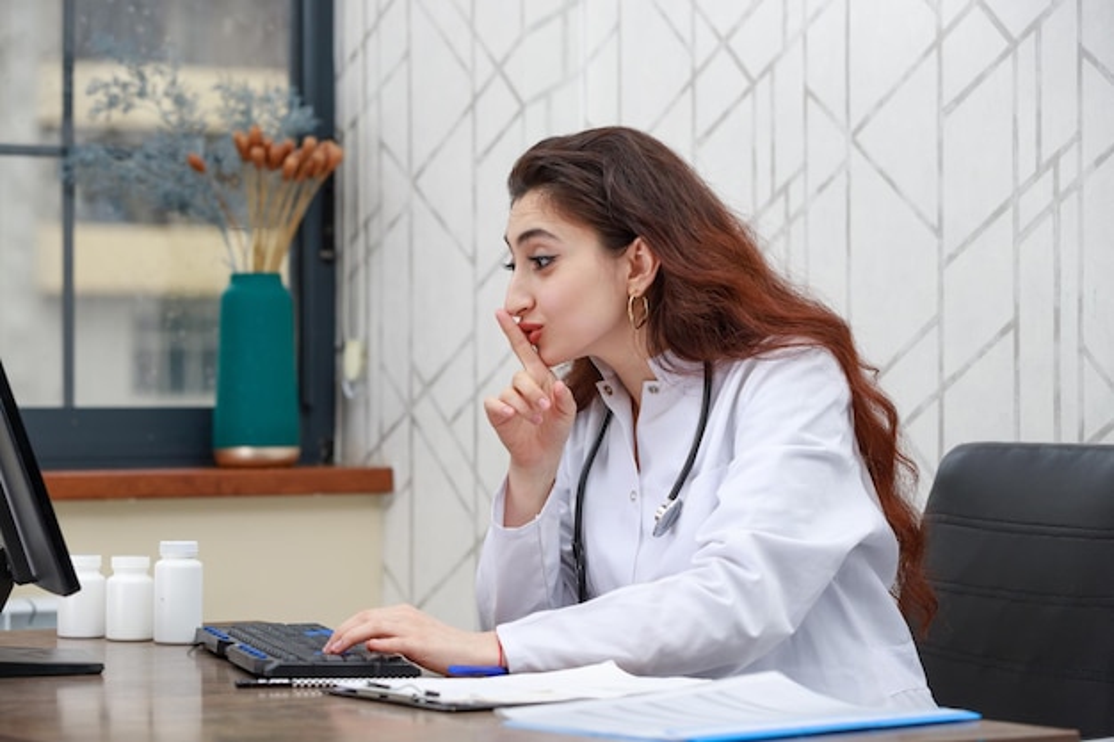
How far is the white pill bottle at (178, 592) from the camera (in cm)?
308.1
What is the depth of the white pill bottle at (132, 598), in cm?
312.0
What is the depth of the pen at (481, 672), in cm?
266.2
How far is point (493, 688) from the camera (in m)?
2.497
